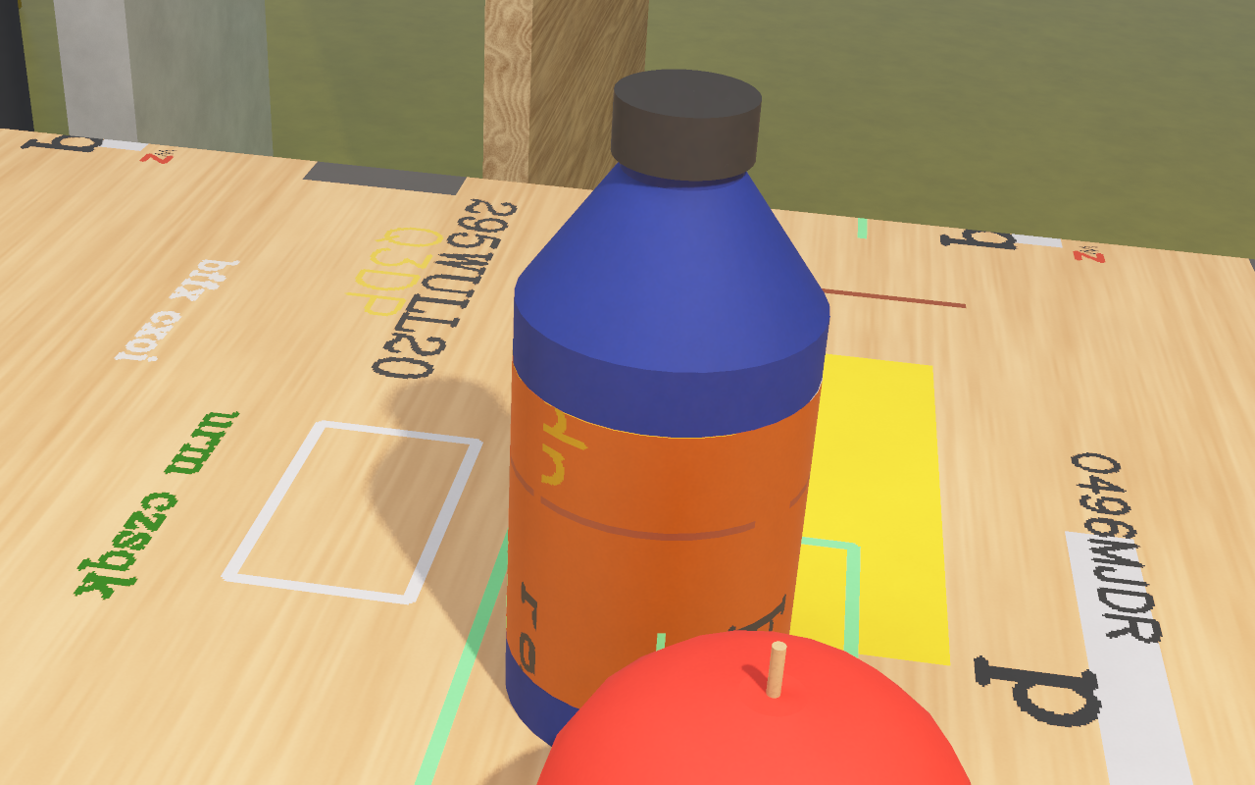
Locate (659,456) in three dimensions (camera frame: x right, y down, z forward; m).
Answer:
(0.006, 0.013, 0.328)

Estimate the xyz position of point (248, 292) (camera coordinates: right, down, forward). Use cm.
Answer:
(-13.4, -3.5, 57.3)

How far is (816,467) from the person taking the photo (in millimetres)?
491

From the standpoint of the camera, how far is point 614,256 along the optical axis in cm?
32.5

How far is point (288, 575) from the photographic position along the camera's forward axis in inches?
16.86

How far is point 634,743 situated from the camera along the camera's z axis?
0.273 m

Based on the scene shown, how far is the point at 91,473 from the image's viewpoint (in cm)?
46.6

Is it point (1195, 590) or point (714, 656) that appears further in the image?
point (1195, 590)

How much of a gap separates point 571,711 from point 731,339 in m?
0.101

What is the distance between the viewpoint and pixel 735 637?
29.7 centimetres

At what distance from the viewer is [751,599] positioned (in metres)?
0.354

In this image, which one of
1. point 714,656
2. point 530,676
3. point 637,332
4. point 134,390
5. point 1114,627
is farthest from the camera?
point 134,390

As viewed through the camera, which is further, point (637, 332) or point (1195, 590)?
point (1195, 590)

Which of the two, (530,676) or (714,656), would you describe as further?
(530,676)

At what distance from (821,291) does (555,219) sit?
1.017 feet

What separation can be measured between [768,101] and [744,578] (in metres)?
2.377

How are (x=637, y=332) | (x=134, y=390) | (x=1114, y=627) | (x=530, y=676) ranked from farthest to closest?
(x=134, y=390) > (x=1114, y=627) > (x=530, y=676) > (x=637, y=332)

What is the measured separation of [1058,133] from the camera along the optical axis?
8.531 feet

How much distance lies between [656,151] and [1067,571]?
0.660ft

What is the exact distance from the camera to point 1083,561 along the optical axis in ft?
1.492

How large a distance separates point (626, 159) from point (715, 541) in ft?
0.269

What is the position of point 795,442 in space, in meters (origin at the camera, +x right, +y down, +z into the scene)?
(0.036, 0.010, 0.342)

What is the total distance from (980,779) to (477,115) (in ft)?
7.337
